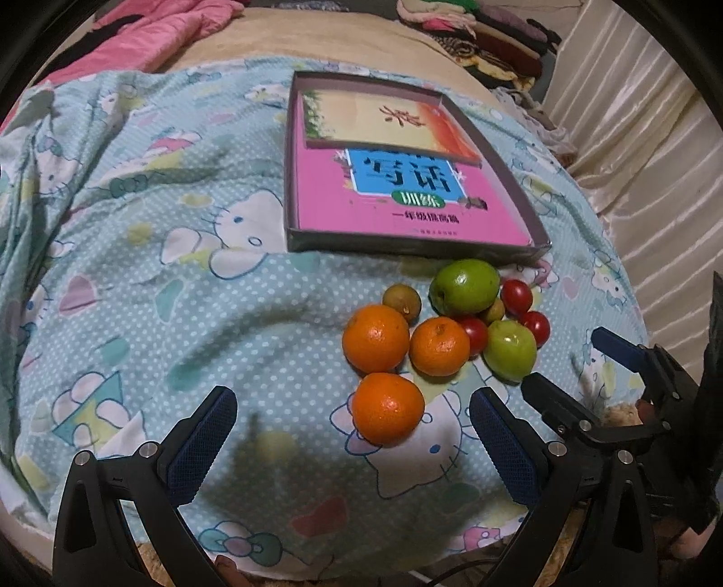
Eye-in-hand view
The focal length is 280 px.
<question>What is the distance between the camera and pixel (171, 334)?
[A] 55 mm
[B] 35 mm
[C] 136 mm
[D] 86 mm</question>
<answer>[C] 136 mm</answer>
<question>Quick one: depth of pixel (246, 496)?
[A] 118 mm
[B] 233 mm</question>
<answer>[A] 118 mm</answer>
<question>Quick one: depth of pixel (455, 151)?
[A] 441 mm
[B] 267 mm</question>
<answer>[B] 267 mm</answer>
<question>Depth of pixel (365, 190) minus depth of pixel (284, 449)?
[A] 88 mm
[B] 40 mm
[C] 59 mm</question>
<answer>[A] 88 mm</answer>
